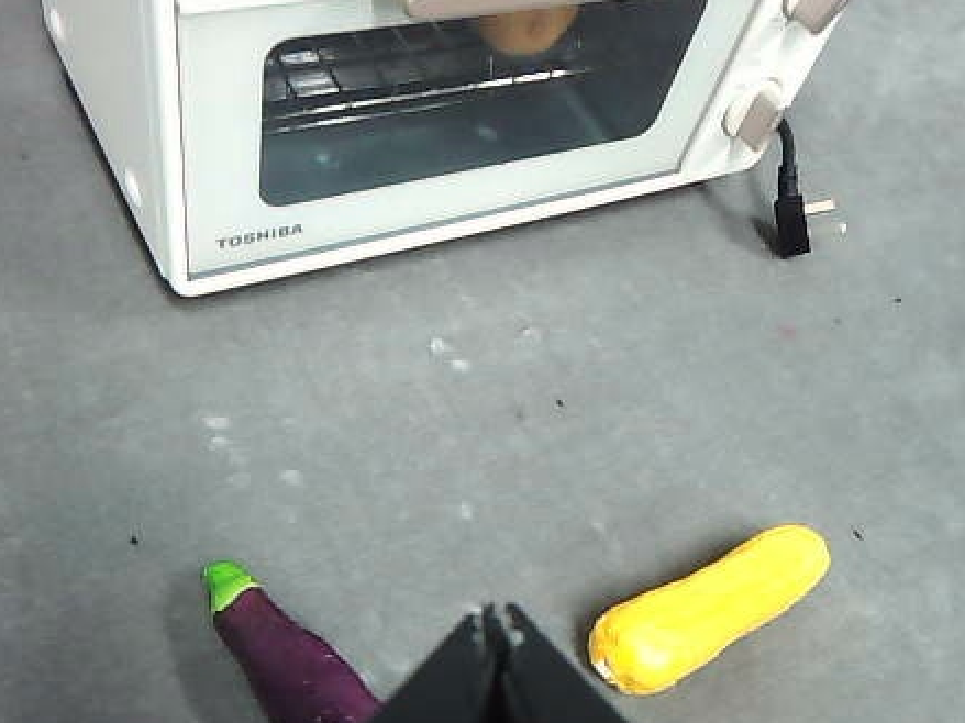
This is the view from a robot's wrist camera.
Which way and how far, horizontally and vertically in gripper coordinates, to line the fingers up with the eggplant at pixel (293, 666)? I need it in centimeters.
Move 7.7 cm left and 14.3 cm down.
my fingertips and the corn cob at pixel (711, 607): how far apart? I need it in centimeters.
I estimate 32.0 cm.
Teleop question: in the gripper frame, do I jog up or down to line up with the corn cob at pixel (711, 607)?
The gripper should go down.
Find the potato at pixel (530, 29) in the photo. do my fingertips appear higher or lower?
The fingertips are lower in the photo.
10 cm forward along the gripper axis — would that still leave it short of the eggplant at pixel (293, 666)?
Yes
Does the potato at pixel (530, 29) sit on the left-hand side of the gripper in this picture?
No
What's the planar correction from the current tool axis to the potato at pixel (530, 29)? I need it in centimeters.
You'd move 1.4 cm right and 8.5 cm up.
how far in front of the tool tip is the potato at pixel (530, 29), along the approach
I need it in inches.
Something like 14.7 in.
